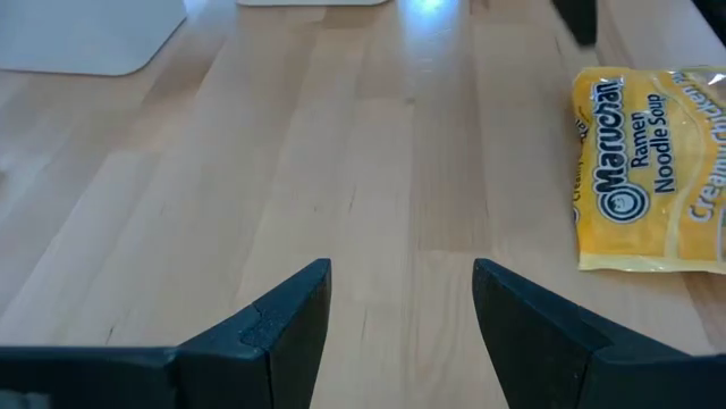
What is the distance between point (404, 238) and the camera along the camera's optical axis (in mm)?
219

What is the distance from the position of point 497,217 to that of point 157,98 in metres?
0.30

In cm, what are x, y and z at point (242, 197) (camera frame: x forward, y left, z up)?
(24.7, 8.4, 0.8)

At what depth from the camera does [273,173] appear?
257mm

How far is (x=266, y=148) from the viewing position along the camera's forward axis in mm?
271

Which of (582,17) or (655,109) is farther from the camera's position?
(655,109)

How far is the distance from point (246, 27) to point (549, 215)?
331 mm

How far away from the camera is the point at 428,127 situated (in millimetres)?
268

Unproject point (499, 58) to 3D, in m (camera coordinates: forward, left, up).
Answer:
(0.304, -0.111, 0.125)

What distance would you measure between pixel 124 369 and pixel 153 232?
0.23 metres

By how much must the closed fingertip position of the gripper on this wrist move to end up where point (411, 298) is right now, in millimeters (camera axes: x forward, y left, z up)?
(88, -14, -29)

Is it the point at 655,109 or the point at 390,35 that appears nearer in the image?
the point at 655,109

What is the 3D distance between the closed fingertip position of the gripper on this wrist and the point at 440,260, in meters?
0.10

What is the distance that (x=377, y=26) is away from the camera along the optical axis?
0.35 metres

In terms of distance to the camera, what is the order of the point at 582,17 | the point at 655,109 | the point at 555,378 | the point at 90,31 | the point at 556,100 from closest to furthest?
the point at 555,378 → the point at 582,17 → the point at 655,109 → the point at 556,100 → the point at 90,31

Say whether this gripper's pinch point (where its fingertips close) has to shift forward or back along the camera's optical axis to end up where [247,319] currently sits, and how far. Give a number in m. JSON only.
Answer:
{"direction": "back", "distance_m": 0.042}

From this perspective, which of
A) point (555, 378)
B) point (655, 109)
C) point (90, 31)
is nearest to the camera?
point (555, 378)

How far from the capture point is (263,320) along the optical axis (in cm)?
6.7

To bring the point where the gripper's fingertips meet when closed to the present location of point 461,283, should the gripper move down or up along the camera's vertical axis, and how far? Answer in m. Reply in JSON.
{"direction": "down", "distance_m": 0.022}

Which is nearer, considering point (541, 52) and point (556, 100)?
point (556, 100)

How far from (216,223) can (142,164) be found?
91 mm

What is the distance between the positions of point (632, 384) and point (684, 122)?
0.22 m

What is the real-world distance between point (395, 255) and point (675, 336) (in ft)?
0.47

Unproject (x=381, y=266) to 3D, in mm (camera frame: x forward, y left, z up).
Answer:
(210, -9, -33)

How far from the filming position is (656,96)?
21.3 cm

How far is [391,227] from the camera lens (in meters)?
0.22

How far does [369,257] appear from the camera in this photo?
0.21 metres
